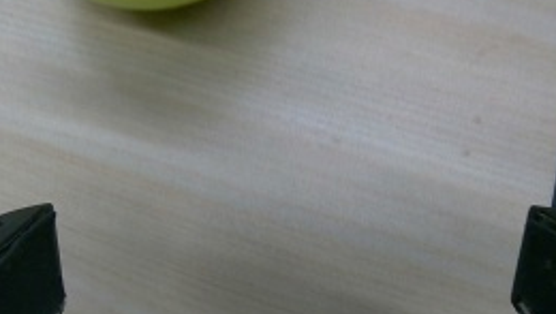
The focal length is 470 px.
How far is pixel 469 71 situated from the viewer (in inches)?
6.10

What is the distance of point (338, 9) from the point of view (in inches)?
6.24

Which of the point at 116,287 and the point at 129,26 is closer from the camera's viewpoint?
the point at 116,287

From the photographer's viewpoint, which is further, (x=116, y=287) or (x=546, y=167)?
(x=546, y=167)

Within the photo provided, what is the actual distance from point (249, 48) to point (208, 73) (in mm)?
16

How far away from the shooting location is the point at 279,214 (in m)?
0.14

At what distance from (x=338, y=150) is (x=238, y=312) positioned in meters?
0.06

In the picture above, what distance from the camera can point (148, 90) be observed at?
0.14 metres

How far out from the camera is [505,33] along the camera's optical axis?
160 mm

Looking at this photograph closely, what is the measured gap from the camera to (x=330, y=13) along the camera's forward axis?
0.16 meters

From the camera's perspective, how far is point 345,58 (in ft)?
0.50

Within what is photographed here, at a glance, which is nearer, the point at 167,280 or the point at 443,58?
the point at 167,280

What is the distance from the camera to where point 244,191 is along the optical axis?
13.8cm

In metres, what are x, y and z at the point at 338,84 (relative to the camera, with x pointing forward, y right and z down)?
(0.150, 0.019, -0.023)

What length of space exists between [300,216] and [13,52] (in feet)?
0.35

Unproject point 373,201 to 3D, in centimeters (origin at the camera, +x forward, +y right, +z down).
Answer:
(14.0, 2.8, 1.4)

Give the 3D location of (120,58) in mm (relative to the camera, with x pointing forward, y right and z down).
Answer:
(148, -50, -31)

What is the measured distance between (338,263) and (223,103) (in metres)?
0.06

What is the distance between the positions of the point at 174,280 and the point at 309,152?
0.06 meters

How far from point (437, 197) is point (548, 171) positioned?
0.04m

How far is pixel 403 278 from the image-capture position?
5.26 inches
